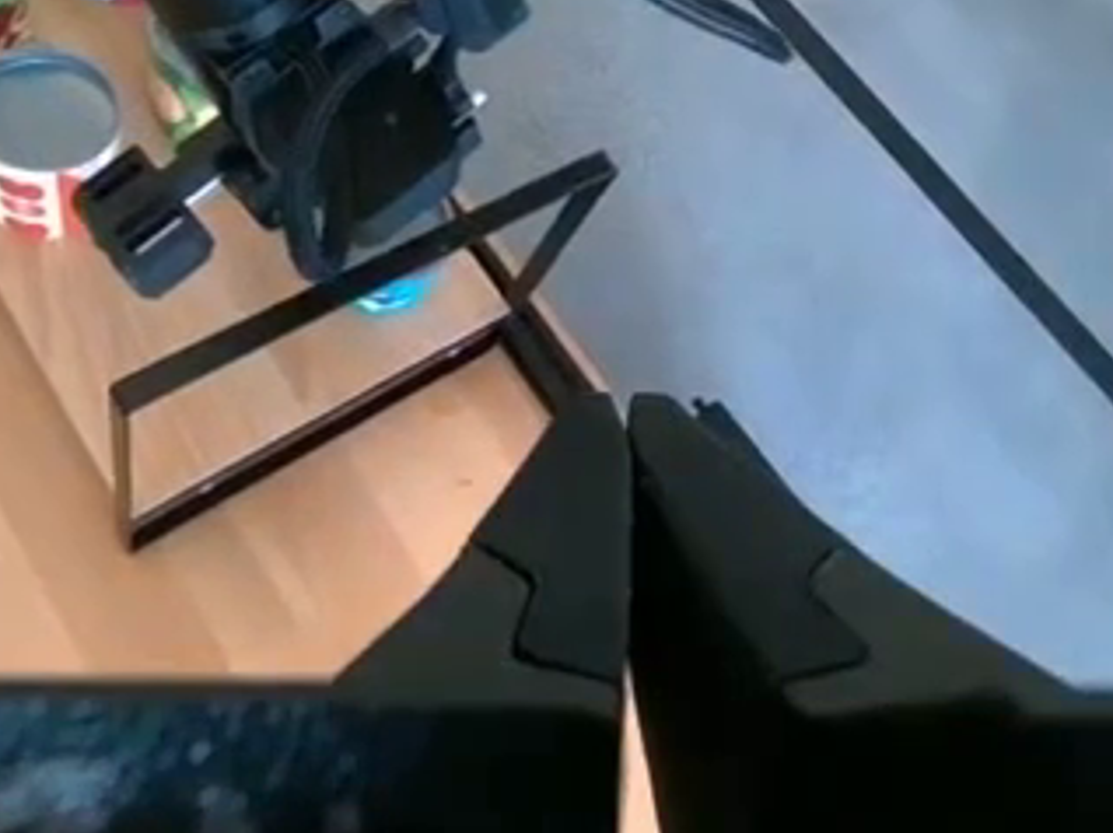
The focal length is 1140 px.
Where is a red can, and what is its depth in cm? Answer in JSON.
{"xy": [36, 92], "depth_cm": 48.0}
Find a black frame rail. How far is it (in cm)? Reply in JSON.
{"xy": [575, 183], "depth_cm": 43.3}
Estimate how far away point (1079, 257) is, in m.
1.994
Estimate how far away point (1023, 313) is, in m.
1.891
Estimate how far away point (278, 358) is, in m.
0.507
